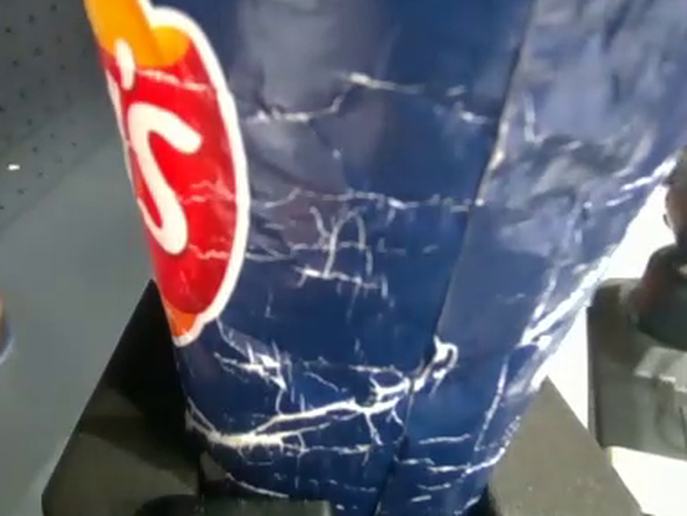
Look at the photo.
the held blue chips can at pixel column 404, row 188 vs pixel column 62, row 269, which is further away
Answer:
pixel column 62, row 269
Which is at a greater distance from the camera, pixel column 621, row 361 or pixel column 58, row 426?
Answer:
pixel column 621, row 361
Not the pixel distance, the real one: how far is pixel column 58, row 426 from the held blue chips can at pixel column 404, row 188 (cm)?
Answer:
34.6cm
what is distance of pixel column 44, row 208 to the camera
(in cm)
Answer:
47.4cm
